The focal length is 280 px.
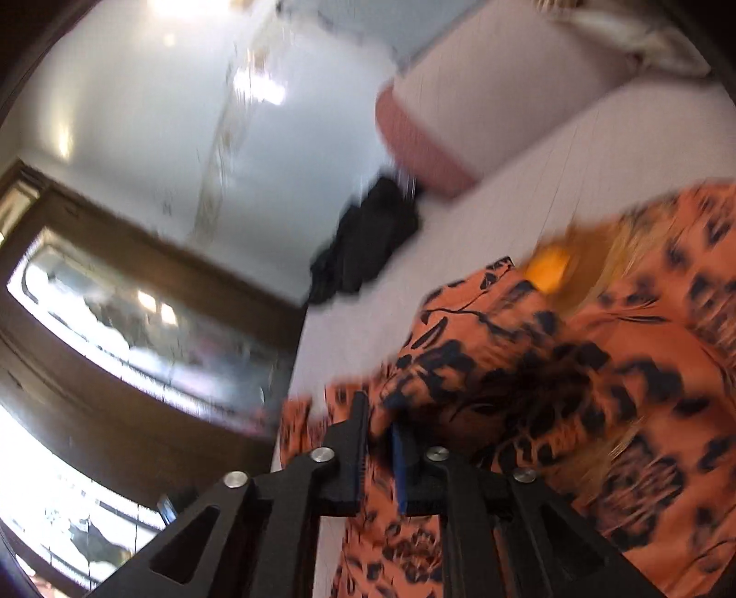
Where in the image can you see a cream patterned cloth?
(643, 36)

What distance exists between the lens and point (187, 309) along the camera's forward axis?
36.60 inches

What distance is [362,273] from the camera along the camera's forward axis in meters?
0.496

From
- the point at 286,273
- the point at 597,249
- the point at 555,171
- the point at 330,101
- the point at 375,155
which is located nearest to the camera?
the point at 597,249

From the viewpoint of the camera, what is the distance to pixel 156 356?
0.799 meters

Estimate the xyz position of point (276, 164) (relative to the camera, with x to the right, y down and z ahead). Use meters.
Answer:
(-0.292, -0.483, 0.733)

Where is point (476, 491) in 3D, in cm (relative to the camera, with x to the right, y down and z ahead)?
(2.6, 4.1, 5.8)

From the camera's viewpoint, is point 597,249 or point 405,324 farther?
point 405,324

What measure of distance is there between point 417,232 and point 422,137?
16.2 cm

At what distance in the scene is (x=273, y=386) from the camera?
1.038 meters

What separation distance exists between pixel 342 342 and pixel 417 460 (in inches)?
17.04

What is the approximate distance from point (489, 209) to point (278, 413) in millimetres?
982

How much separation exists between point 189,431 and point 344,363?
2.389ft

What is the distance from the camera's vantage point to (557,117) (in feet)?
0.848

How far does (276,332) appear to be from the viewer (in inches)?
44.22

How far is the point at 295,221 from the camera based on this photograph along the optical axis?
3.021ft

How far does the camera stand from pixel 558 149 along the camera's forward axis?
0.785ft

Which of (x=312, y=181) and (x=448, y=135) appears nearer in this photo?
(x=448, y=135)
